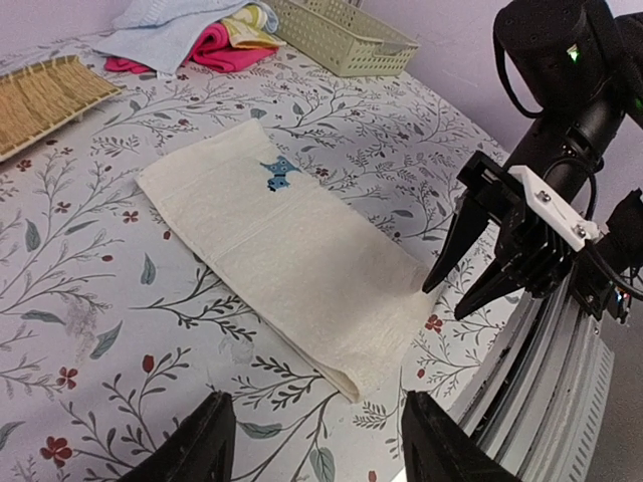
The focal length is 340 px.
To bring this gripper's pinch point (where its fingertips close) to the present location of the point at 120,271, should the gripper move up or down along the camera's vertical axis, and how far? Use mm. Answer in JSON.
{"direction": "up", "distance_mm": 27}

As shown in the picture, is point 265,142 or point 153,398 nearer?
point 153,398

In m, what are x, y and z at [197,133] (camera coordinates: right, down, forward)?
(-0.125, -0.107, 0.330)

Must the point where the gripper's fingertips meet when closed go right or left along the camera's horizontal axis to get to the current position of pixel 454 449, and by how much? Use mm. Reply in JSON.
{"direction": "right", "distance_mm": 30}

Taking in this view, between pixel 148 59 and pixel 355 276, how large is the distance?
37.7 cm

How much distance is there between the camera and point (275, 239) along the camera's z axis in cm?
26.5

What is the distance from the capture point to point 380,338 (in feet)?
0.805

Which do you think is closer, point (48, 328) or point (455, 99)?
point (48, 328)

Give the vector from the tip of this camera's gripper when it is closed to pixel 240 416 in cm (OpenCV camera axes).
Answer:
(-4.7, 5.5, 8.8)

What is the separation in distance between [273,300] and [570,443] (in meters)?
0.308

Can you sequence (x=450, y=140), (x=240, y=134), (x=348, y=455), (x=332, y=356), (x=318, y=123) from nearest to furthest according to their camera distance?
1. (x=348, y=455)
2. (x=332, y=356)
3. (x=240, y=134)
4. (x=318, y=123)
5. (x=450, y=140)

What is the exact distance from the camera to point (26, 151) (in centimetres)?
24.3

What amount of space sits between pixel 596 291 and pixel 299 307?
1.410ft

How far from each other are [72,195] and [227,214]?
0.137 m

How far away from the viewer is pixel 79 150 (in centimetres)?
26.6

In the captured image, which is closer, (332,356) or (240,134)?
(332,356)

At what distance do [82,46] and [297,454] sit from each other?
1.944ft

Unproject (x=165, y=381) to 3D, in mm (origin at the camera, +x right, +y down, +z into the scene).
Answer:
(-92, 87, 179)

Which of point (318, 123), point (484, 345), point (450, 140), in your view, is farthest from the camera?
point (450, 140)

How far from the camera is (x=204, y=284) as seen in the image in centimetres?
22.9

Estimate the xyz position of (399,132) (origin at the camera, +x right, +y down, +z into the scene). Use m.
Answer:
(0.116, -0.150, 0.468)

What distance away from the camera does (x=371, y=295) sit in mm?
266

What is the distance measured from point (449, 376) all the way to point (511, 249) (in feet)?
0.494

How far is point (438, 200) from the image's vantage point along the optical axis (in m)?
0.387

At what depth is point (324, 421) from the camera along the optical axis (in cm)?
19.4

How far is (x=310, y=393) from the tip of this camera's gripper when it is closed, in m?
0.121

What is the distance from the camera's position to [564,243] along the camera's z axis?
0.125 metres
